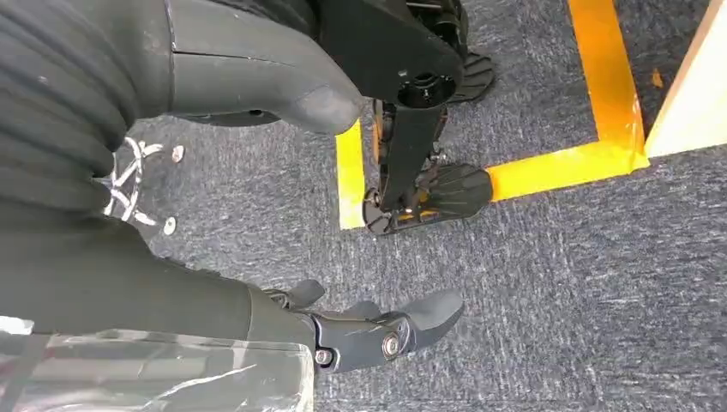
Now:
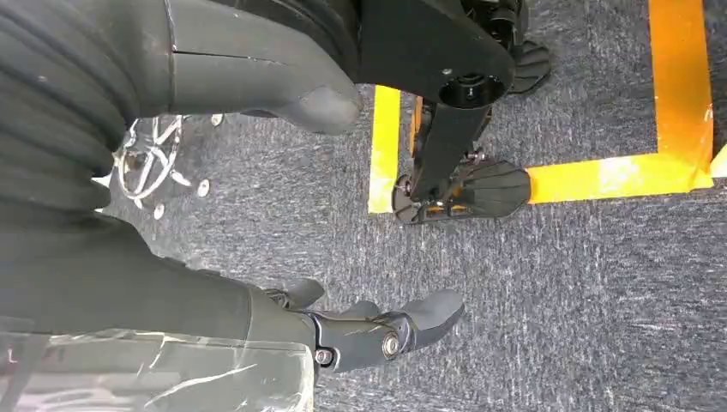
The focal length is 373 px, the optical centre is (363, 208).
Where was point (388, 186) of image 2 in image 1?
[357, 201]
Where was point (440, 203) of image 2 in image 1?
[409, 211]
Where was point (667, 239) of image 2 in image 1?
[619, 217]
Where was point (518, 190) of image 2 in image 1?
[481, 190]
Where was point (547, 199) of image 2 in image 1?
[508, 195]
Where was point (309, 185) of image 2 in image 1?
[278, 210]
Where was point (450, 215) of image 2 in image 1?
[420, 221]
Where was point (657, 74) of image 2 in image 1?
[587, 72]
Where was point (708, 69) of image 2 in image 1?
[628, 64]
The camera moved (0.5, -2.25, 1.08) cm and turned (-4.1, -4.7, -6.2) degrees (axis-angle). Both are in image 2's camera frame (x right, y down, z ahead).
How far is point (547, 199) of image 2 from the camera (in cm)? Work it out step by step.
Same point in image 1: (508, 195)
Lens distortion: small
With the camera's turn undone = (508, 195) rotated by (4.1, 4.7, 6.2) degrees = (547, 185)
Parallax in y = 185 − 199 = -14 px
Pixels from centre = 185 − 208 = -23 px
Depth = (focal length × move down − pixels from centre × move ahead) / parallax = (373 × (-2.25) − (-23) × 1.08) / (-14) = (-839.25 − (-24.84)) / (-14) = -814.41 / (-14) = 58.2 cm
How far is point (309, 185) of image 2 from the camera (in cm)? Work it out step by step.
Same point in image 1: (278, 210)
Lens distortion: small
With the camera's turn undone = (278, 210) rotated by (4.1, 4.7, 6.2) degrees = (311, 176)
Parallax in y = 176 − 185 = -9 px, too small to triangulate
Depth ≈ 85.5 cm
